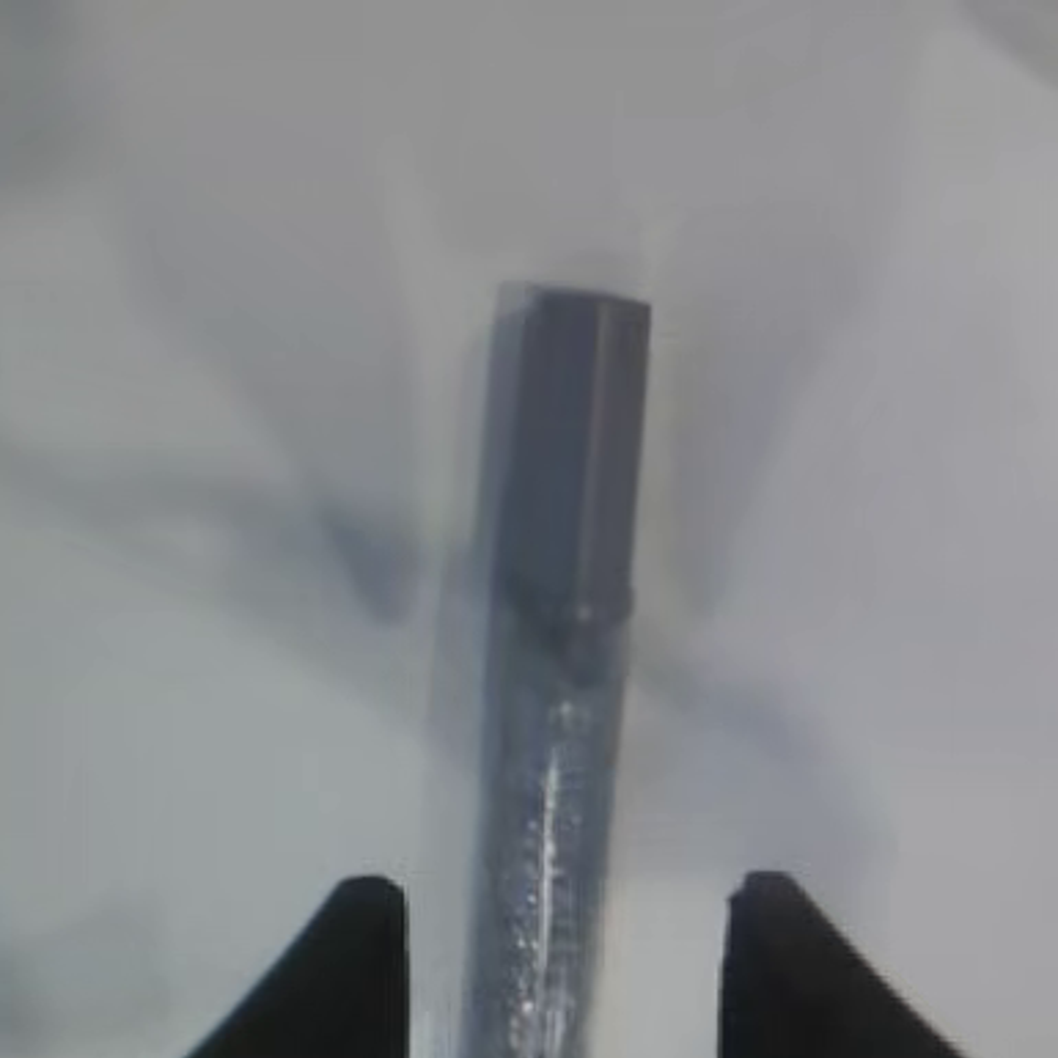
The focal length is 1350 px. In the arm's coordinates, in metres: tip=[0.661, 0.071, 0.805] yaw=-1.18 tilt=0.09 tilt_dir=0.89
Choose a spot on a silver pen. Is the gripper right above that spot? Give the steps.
Silver pen: pixel (553, 910)
Where the gripper would land: (574, 825)
Gap right in the image: about -0.002 m
Gap up in the image: about -0.011 m
Image right, in the arm's axes = (cos(yaw), sin(yaw)) = (cos(-1.18), sin(-1.18)) = (0.381, -0.925)
Image up, in the arm's axes = (-sin(yaw), cos(yaw)) = (0.925, 0.381)
Move = gap right * image right + gap up * image up = -0.002 * (0.381, -0.925) + (-0.011) * (0.925, 0.381) = (-0.011, -0.002) m
New position = tip + move = (0.661, 0.071) + (-0.011, -0.002) = (0.650, 0.069) m
Length of the move = sqrt((-0.011)^2 + (-0.002)^2) = 0.011 m
Lined up (within 0.02 m)? 0.011 < 0.02, so yes
